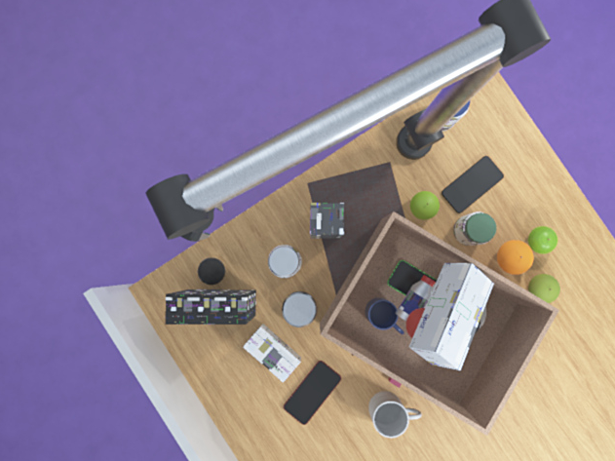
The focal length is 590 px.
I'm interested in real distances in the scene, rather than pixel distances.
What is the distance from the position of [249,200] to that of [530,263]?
3.583ft

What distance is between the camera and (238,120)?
2.179 metres

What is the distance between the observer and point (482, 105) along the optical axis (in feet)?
4.810

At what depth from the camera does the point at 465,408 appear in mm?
1371

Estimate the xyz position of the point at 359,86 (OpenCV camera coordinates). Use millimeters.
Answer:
(192, -537, 2181)

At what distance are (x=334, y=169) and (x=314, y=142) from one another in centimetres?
67.2

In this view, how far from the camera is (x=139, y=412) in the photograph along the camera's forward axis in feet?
6.970

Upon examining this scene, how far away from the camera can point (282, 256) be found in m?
1.305

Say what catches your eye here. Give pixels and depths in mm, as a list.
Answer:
- can (299,309): 1409 mm
- jar (285,261): 1304 mm
- box (451,315): 1155 mm
- phone (312,392): 1424 mm

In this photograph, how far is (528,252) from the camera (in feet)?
4.508

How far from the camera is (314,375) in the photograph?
1426 millimetres

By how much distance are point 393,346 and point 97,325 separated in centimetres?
120.8

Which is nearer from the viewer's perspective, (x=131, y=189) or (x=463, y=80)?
(x=463, y=80)

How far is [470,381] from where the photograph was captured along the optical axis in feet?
4.678

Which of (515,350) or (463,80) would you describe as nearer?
(463,80)

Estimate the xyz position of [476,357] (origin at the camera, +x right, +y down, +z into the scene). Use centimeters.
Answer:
(41.1, 30.9, 142.9)

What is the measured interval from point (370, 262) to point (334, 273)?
9.3cm
